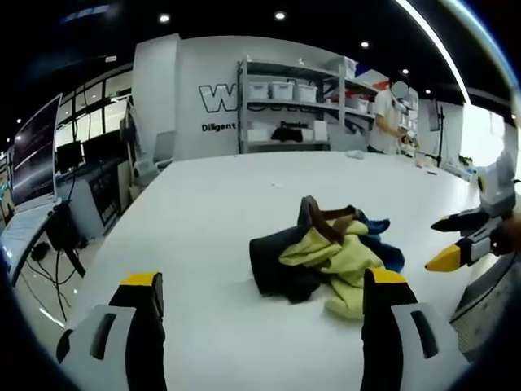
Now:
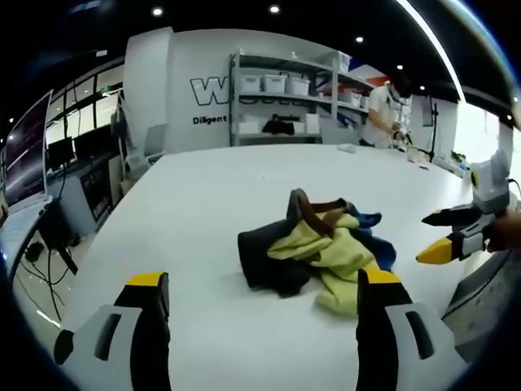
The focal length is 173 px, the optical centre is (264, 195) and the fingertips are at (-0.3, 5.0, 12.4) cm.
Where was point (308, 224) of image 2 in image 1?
[318, 231]
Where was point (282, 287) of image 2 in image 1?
[292, 294]
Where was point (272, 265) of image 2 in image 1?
[283, 272]
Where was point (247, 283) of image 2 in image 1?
[259, 290]
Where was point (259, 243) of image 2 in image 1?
[271, 249]
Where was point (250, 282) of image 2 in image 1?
[261, 288]
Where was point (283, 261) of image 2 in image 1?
[294, 267]
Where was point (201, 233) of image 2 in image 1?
[211, 240]
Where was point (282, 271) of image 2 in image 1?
[292, 278]
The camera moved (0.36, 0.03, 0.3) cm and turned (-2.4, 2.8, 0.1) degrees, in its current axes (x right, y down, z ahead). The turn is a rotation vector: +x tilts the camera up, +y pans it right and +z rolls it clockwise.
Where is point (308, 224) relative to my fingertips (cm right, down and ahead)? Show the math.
Same point in image 1: (318, 231)
Lens distortion: small
Without the rotation = (318, 231) rotated by (2.4, -2.8, -0.1) degrees = (309, 223)
Disparity in x = 309 - 308 = 1 px, too small to triangulate
Depth ≈ 23.5 cm
Right of the camera = (x - centre x) · depth / focal length = (308 - 264) · 23.5 / 173 = 6.0 cm
Down from the camera = (y - centre y) · depth / focal length = (224 - 195) · 23.5 / 173 = 3.9 cm
From the fingertips = (right, down, depth) - fingertips = (6.0, 3.9, 23.5) - (-0.3, 5.0, 12.4) = (6.3, -1.1, 11.1) cm
If I closed now, would that point be between the fingertips? no
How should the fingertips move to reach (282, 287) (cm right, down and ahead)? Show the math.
Same point in image 1: (292, 294)
Lens distortion: too large to triangulate
Depth ≈ 19.8 cm
Right of the camera ≈ 2.3 cm
Down from the camera ≈ 11.8 cm
From the fingertips = (right, down, depth) - fingertips = (2.3, 11.8, 19.8) - (-0.3, 5.0, 12.4) = (2.6, 6.8, 7.4) cm
If I closed now, would that point be between the fingertips? no
